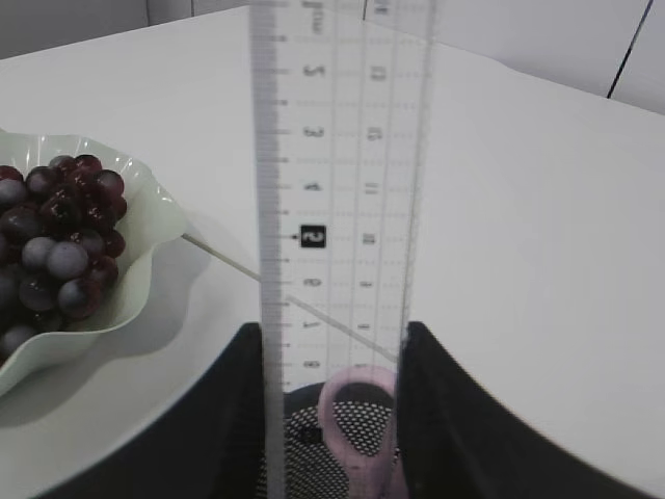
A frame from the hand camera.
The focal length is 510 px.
Let me know the depth of the spot at pixel 38,35. Report lengths in centimetres. Answer: around 96.9 cm
For this photo, is the spot at pixel 347,82 or the pink scissors handle at pixel 358,415 closer to the camera? Answer: the spot at pixel 347,82
Measure the straight-line distance from the pen holder at pixel 322,447 to the ruler at pixel 337,187. Report lengths in centimetres. Answer: around 6.5 cm
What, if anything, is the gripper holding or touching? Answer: The gripper is holding a transparent ruler.
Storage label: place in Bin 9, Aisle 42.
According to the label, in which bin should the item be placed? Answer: Bin 9
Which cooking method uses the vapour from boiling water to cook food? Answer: Steaming
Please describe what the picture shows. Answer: A gripper holds a clear ruler upright in front of a dark mesh container with a pink loop-shaped handle in it, while a pale bowl of dark grapes sits to the left on a white surface.
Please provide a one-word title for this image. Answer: Ruler
